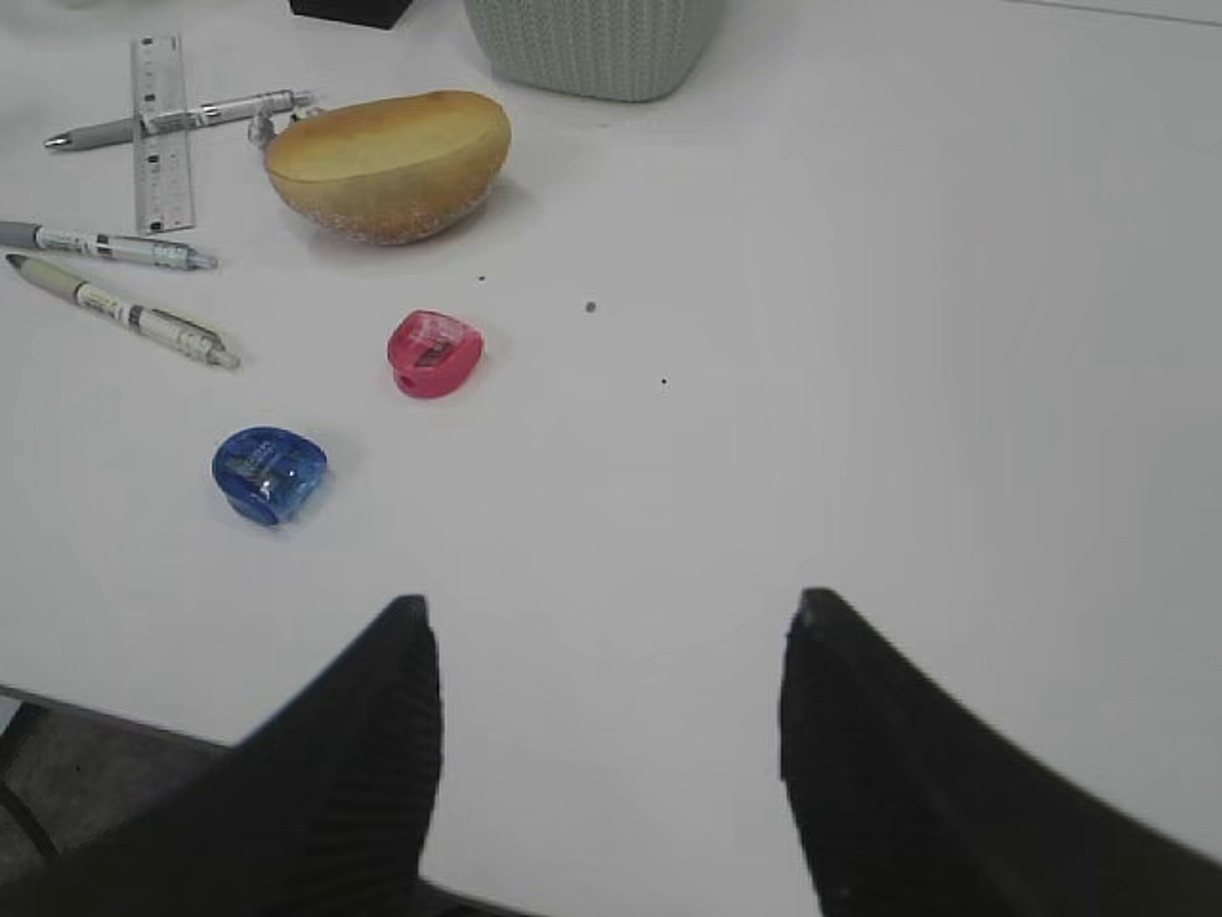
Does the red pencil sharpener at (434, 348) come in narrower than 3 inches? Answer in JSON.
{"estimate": true}
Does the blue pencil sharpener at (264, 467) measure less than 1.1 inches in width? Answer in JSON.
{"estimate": false}
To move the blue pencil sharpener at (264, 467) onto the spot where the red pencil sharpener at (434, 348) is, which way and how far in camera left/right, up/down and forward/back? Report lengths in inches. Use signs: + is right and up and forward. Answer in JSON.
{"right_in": 2.4, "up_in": 2.0, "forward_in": 1.5}
